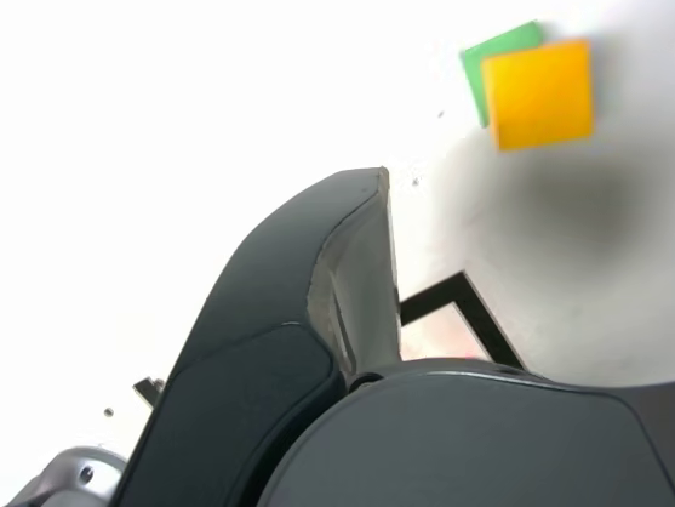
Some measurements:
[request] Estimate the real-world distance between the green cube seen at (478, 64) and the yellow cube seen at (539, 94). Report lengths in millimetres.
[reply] 36 millimetres
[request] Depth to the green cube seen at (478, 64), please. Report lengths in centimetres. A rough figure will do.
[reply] 23 centimetres
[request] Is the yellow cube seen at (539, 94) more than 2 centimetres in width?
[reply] yes
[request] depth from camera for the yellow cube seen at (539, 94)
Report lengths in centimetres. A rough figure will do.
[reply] 21 centimetres
